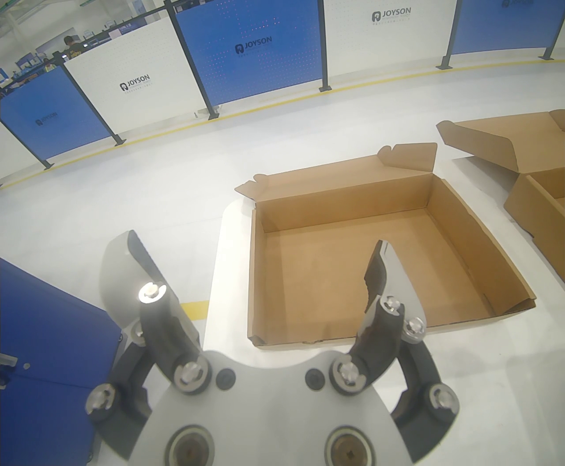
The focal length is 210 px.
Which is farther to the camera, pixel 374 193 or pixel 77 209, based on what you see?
pixel 77 209

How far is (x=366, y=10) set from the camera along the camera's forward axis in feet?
6.84

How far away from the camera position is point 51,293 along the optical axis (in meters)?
0.85

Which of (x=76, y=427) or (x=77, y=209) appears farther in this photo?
(x=77, y=209)

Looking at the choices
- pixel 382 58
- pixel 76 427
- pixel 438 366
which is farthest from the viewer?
pixel 382 58

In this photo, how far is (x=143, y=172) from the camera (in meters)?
2.36

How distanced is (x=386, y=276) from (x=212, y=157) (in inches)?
93.92

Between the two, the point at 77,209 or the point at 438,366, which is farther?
the point at 77,209

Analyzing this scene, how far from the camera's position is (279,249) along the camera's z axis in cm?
38.8

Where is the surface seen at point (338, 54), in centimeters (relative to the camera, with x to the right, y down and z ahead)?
(76.8, -212.6, 241.8)

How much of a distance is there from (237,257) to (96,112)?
3.76 meters

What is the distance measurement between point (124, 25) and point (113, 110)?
3.462 ft

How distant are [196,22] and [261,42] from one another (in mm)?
717

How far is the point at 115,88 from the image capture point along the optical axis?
2.55 metres

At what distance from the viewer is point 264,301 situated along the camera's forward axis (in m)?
0.32

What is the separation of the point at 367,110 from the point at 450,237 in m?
2.33

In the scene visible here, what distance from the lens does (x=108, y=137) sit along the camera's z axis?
10.232ft

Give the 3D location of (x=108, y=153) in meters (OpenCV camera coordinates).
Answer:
(-2.430, -1.162, 2.986)

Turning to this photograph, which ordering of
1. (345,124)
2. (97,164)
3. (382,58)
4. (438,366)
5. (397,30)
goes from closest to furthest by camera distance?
(438,366) → (345,124) → (397,30) → (382,58) → (97,164)

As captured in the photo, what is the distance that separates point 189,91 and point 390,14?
8.261 ft

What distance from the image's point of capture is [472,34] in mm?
2179

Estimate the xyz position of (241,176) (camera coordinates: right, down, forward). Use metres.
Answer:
(-0.291, -0.500, 1.880)

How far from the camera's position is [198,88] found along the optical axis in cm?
265.2
